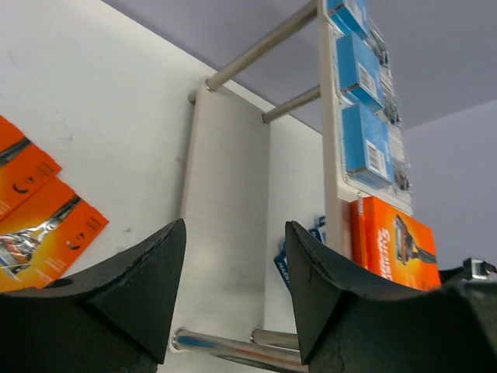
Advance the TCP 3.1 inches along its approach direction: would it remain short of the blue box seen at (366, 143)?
Yes.

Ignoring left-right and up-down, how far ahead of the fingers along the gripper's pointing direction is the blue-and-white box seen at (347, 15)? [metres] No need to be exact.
0.34 metres or so.

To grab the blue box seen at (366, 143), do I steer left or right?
That's right.

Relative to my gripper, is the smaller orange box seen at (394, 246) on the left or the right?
Going by the photo, right.

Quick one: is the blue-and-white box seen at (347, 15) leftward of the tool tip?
No.

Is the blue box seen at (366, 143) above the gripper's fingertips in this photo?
Yes.

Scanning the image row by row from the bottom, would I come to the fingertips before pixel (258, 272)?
No.

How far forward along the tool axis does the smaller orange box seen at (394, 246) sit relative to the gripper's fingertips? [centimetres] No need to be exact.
Estimated 7 centimetres.

